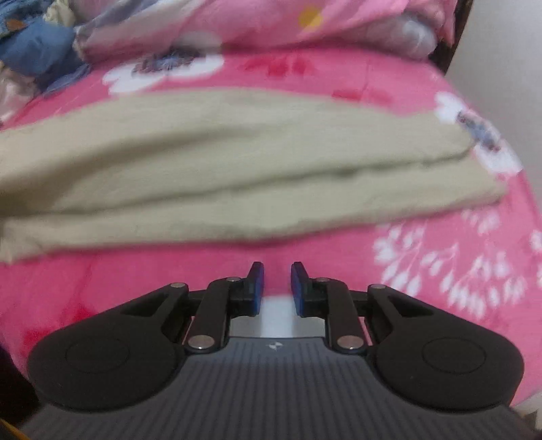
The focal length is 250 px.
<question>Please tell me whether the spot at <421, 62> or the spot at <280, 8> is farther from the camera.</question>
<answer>the spot at <421, 62></answer>
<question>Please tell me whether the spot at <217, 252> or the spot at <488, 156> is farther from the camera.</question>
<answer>the spot at <488, 156></answer>
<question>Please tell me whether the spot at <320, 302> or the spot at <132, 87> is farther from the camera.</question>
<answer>the spot at <132, 87></answer>
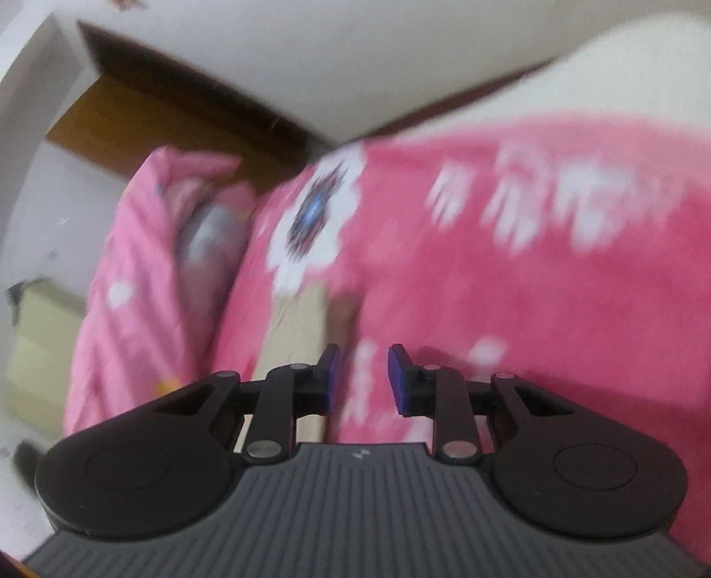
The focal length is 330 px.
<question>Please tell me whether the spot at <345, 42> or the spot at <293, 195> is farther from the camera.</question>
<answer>the spot at <345, 42></answer>
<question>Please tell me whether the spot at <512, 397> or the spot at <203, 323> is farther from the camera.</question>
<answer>the spot at <203, 323></answer>
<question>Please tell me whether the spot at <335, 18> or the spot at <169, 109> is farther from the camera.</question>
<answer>the spot at <169, 109></answer>
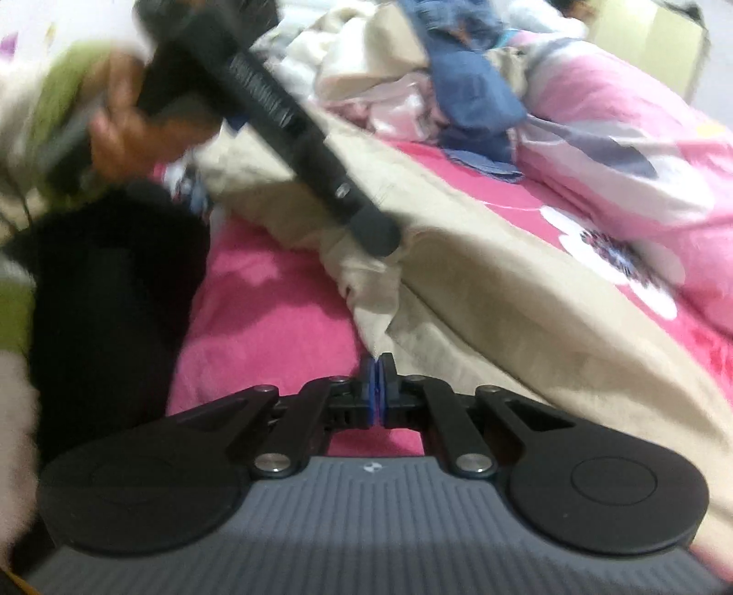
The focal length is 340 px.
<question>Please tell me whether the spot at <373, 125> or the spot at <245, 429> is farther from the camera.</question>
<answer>the spot at <373, 125></answer>
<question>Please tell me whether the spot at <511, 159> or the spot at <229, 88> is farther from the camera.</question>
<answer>the spot at <511, 159></answer>
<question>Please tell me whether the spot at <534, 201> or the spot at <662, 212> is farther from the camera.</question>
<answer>the spot at <534, 201></answer>
